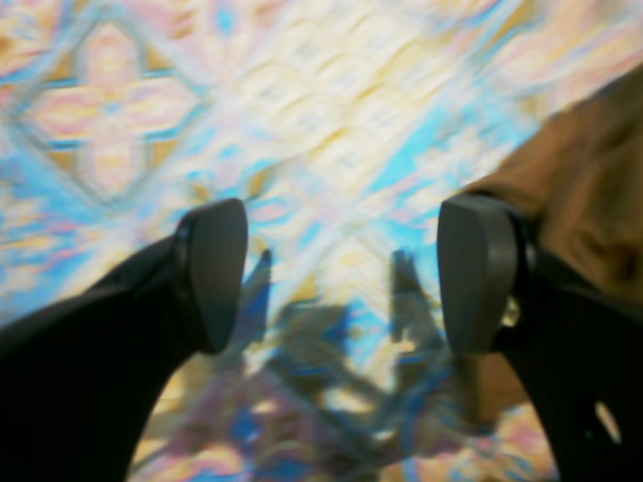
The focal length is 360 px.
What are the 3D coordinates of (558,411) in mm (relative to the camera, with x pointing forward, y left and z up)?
(70, -49, -35)

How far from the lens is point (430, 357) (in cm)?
18.3

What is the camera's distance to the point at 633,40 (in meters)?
0.18

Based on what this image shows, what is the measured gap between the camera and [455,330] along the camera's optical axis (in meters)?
0.09

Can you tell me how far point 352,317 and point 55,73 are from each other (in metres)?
0.20

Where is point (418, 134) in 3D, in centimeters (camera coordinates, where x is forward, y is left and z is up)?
(18.9, -5.2, 5.6)

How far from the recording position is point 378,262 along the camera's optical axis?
0.617 feet

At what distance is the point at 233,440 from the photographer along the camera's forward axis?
18.8 cm

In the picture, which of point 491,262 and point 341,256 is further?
point 341,256

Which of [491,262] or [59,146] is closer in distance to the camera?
[491,262]

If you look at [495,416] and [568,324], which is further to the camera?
[495,416]

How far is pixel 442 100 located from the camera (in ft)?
0.62

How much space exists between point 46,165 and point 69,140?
0.057ft

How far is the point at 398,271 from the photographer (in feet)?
0.61

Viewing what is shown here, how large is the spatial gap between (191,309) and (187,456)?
146 millimetres

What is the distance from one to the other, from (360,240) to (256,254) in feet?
0.18

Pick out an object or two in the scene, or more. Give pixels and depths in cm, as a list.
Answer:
- patterned table (120,120): 19.9 cm

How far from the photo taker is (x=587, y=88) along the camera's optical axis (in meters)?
0.18
